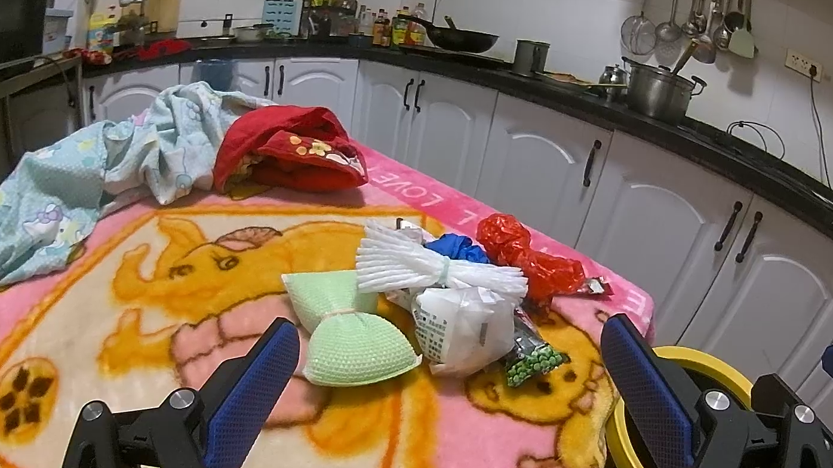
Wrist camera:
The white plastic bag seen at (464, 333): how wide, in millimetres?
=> Maybe 73 millimetres.
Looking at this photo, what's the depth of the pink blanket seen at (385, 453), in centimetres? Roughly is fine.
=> It's roughly 20 centimetres from the lens.
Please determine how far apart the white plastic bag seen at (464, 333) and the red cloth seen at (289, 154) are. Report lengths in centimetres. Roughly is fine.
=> Best guess: 34 centimetres.
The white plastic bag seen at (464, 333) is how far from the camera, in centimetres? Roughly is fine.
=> Looks like 24 centimetres.
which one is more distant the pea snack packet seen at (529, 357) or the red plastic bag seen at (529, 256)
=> Looks like the red plastic bag.
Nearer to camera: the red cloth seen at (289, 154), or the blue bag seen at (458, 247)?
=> The blue bag is closest.
